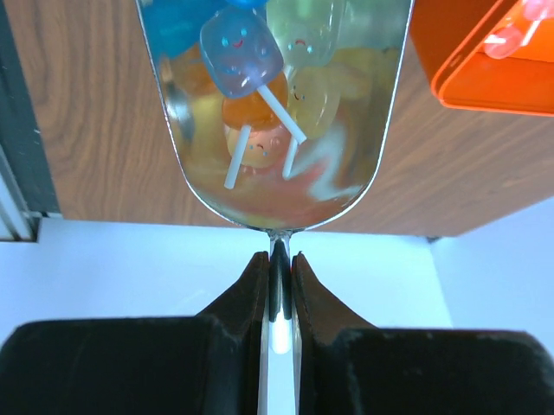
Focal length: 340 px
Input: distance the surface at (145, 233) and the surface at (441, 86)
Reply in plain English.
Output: Taking depth into account, the surface at (145, 233) and the surface at (441, 86) are 44 cm apart.
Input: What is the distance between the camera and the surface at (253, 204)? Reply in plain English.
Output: The distance between the lens and the surface at (253, 204) is 12 cm.
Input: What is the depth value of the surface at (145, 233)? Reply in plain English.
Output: The distance between the lens and the surface at (145, 233) is 50 cm.
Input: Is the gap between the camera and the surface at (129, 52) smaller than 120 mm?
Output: no
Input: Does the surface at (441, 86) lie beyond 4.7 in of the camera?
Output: yes
